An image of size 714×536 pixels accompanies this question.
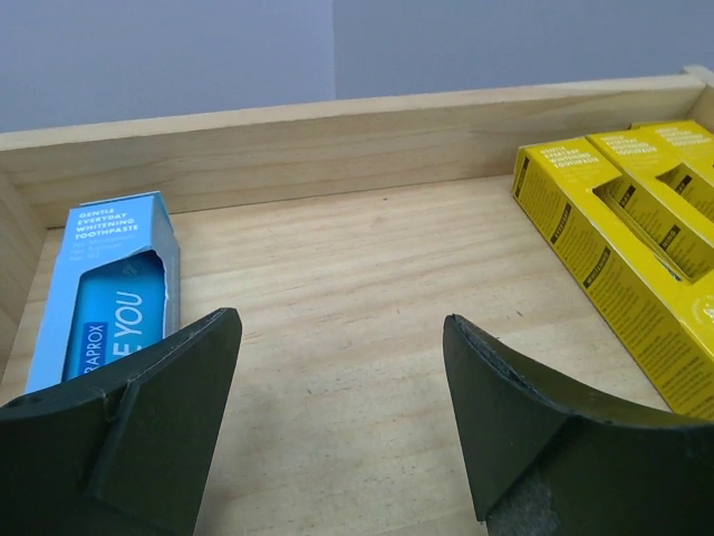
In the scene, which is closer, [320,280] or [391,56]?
[320,280]

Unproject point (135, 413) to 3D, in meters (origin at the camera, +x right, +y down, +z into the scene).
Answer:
(-0.041, 0.027, 0.082)

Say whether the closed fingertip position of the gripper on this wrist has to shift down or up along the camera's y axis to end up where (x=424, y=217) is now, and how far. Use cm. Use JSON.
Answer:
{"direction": "up", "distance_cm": 4.8}

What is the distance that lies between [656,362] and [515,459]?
128 millimetres

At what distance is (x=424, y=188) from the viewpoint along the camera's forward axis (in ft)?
0.846

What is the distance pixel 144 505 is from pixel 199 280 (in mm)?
134

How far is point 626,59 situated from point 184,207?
1.537 ft

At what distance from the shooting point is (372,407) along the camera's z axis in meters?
0.171

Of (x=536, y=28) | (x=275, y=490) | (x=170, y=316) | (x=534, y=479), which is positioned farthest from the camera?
(x=536, y=28)

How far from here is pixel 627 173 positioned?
216 mm

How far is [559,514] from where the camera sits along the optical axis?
7.0cm

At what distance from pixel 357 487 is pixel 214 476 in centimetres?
5.0

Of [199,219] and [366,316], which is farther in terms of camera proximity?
[199,219]

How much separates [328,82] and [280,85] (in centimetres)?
6.4

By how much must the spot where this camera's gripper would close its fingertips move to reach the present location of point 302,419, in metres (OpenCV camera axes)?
(-0.015, 0.039, 0.018)

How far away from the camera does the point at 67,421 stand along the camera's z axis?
64 millimetres

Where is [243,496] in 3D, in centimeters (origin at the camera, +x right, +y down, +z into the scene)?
(-3.8, 7.6, 14.9)

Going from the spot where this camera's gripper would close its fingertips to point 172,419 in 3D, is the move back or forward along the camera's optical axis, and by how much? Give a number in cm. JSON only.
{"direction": "back", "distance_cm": 5.1}

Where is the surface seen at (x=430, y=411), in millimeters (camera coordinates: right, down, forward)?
(29, 54, 171)

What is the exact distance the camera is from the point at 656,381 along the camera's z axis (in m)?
0.176

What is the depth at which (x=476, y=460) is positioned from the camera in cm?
11.1

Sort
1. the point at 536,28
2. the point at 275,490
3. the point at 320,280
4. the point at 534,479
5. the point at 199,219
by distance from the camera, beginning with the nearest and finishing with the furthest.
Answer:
the point at 534,479 → the point at 275,490 → the point at 320,280 → the point at 199,219 → the point at 536,28

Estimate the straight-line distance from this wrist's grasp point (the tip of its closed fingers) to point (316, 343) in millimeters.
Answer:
43

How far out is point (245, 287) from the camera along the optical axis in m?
0.208

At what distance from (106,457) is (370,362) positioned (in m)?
0.121

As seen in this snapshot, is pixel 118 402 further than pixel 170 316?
No

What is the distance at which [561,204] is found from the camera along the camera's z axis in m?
0.212
